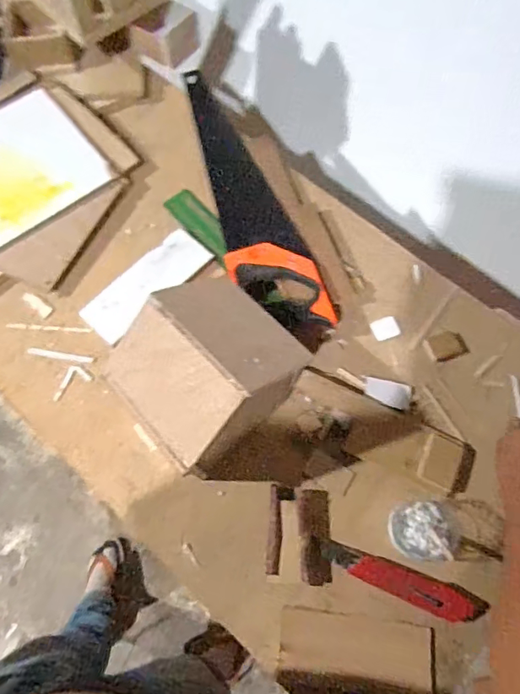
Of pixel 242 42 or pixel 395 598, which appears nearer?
pixel 395 598

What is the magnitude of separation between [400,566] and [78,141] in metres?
0.714

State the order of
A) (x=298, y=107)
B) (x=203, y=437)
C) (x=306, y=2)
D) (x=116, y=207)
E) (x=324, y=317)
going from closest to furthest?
(x=203, y=437) < (x=324, y=317) < (x=116, y=207) < (x=306, y=2) < (x=298, y=107)

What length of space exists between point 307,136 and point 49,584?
1.283m

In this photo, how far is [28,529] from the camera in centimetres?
136.0

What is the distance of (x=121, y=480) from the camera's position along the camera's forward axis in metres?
0.620

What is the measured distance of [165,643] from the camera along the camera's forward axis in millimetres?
1277

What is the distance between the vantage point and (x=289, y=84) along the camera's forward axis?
111.0 centimetres

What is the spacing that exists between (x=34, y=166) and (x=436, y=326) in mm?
612

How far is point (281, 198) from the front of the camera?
752 millimetres

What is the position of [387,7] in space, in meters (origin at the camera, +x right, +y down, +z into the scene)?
(0.254, -0.674, 1.005)

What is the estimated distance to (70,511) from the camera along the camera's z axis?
1363 mm

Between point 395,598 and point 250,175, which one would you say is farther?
point 250,175

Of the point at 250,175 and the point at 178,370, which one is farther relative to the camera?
the point at 250,175

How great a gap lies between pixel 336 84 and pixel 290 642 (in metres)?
1.023

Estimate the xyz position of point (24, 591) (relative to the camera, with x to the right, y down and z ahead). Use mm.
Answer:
(-608, 632, 1311)

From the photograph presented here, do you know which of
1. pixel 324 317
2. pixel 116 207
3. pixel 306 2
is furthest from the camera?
pixel 306 2

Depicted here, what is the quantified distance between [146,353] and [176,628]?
1054mm

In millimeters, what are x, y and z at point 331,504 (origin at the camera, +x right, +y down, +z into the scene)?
(86, 190, 611)

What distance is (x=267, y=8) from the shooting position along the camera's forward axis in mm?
1059

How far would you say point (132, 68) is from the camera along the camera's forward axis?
83.5cm

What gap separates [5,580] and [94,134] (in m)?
1.162

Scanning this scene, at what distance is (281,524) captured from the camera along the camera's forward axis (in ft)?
1.922
